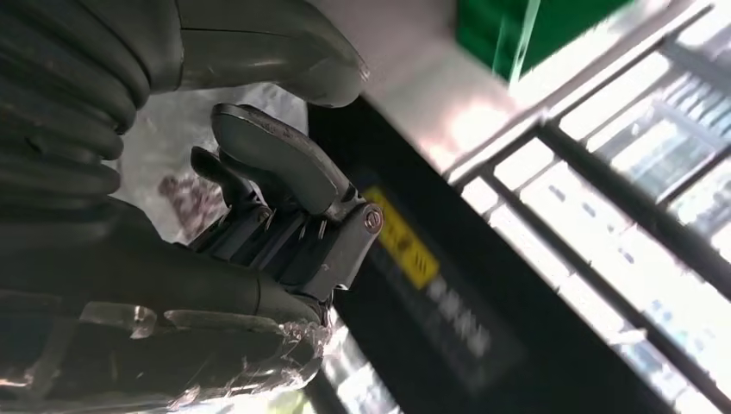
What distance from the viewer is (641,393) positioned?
0.836 ft

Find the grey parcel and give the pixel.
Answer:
(184, 128)

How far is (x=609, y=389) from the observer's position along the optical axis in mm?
261
